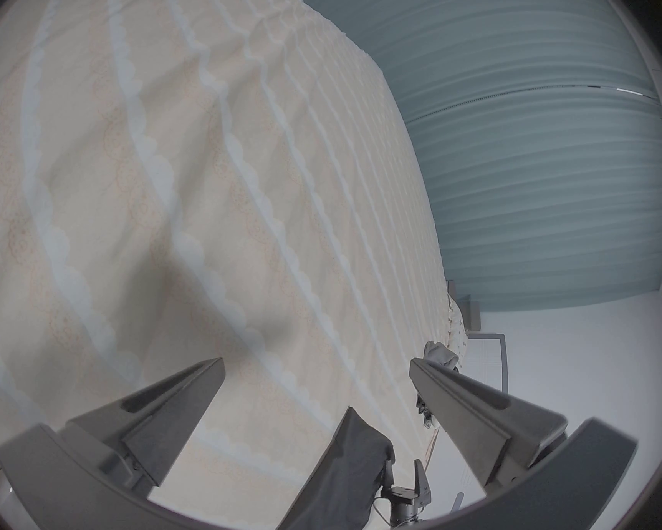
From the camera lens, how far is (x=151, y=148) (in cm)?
8.9

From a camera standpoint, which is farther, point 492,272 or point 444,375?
point 492,272

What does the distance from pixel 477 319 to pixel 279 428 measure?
1.966 metres

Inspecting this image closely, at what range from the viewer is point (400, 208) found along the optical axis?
52.4cm

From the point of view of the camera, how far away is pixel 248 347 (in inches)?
5.62

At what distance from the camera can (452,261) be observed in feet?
5.034

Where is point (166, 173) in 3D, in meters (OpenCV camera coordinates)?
(-0.108, -0.062, 0.099)

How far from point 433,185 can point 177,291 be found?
5.163ft

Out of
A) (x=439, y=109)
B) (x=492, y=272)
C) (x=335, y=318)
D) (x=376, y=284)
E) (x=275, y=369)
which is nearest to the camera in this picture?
(x=275, y=369)

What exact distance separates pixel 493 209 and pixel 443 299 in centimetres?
75.8

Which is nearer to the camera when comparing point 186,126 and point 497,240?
point 186,126

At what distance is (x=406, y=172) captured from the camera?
2.235 feet

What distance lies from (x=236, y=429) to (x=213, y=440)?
0.021 metres

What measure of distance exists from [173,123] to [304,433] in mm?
312

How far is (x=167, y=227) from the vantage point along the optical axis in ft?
0.333

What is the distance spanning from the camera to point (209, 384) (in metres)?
0.073

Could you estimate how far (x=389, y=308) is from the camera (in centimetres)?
38.7

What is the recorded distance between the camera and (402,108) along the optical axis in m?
1.100

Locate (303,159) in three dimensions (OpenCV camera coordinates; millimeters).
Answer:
(-31, -125, 217)

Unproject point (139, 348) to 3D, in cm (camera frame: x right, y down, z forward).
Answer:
(-11.0, 4.9, 8.0)

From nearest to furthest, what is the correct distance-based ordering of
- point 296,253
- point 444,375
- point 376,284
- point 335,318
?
point 444,375 < point 296,253 < point 335,318 < point 376,284

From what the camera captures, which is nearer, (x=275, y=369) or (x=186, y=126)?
(x=186, y=126)

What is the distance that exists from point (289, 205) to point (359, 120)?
339 mm
